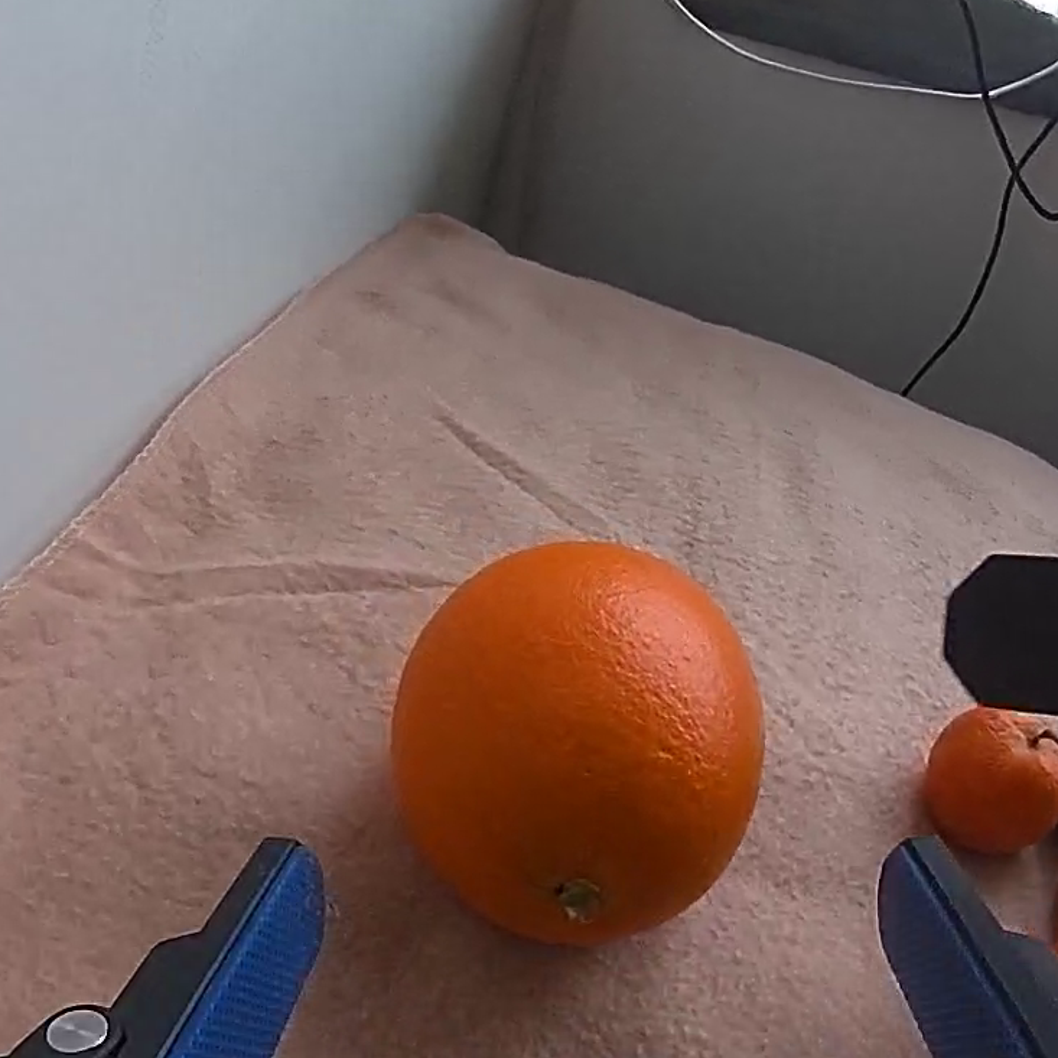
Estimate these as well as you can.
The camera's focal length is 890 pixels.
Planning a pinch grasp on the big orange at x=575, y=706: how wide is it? 2.4 inches, roughly.
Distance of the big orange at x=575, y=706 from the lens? The depth is 5.1 inches.
